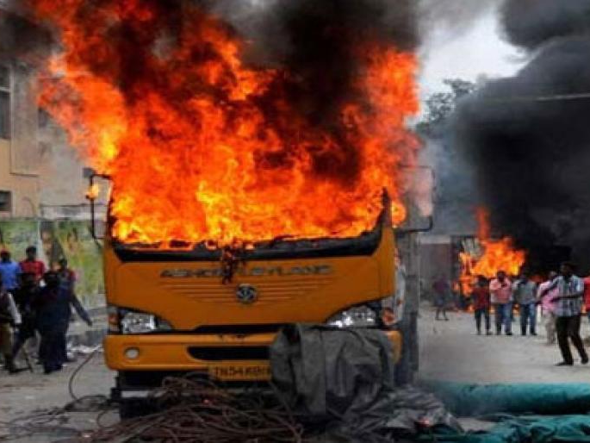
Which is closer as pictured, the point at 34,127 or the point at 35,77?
the point at 35,77

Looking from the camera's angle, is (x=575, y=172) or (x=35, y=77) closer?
(x=35, y=77)

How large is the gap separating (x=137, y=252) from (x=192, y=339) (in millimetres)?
834

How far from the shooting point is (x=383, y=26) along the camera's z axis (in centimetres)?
1076

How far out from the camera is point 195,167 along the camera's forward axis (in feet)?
32.8

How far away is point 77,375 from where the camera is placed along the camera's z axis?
1514 cm

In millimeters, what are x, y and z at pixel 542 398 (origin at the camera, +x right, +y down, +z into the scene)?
(2054, 1471, 9731)

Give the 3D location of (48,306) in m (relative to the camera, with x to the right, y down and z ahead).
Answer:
(-3.22, 1.11, 15.50)

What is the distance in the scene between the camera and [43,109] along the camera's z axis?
1271 centimetres

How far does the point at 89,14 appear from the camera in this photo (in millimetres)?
10850

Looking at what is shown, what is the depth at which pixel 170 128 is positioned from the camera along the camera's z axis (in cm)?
1018

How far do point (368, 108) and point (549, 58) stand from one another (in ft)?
82.2

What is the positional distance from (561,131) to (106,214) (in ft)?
87.9

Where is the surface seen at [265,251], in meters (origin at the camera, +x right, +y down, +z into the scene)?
(-0.22, 0.23, 9.06)

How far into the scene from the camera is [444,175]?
115 feet

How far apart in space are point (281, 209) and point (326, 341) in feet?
5.20

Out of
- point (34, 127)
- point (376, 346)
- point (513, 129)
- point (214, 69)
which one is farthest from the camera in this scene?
point (513, 129)

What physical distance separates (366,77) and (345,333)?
298 cm

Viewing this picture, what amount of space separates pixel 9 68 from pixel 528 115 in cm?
2303

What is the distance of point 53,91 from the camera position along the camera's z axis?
38.5 feet

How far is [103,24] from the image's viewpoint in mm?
10768

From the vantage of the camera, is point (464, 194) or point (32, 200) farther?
point (464, 194)

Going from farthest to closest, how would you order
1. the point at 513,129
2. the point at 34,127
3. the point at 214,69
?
the point at 513,129
the point at 34,127
the point at 214,69
